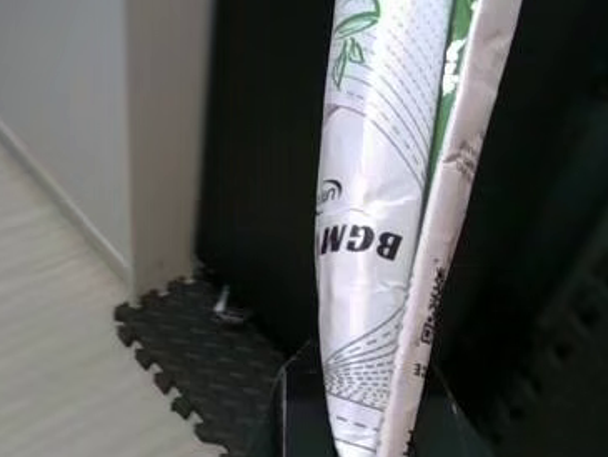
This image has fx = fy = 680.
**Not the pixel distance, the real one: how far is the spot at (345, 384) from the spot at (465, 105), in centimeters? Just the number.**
3.4

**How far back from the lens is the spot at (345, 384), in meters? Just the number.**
0.075

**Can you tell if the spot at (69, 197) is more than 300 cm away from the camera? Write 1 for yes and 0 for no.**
0

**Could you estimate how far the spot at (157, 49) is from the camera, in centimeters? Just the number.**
87.8

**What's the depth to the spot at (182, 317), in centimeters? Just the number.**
104.3

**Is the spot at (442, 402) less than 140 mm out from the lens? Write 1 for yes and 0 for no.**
1

